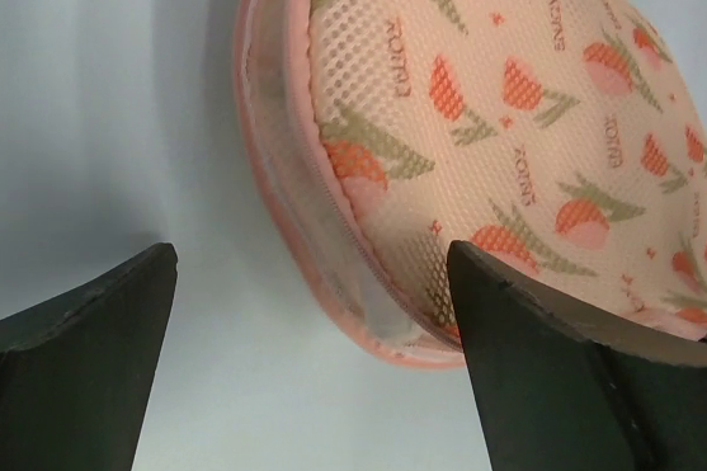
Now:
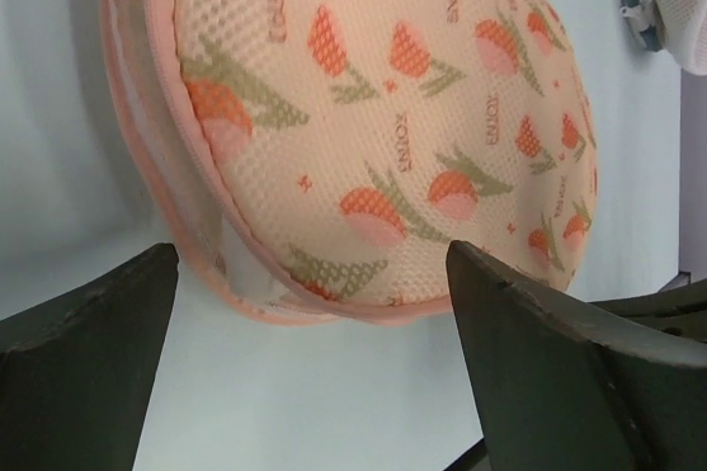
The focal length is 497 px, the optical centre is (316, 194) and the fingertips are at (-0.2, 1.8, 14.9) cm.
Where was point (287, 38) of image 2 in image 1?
[411, 92]
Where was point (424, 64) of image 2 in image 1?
[536, 95]
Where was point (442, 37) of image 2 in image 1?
[551, 66]
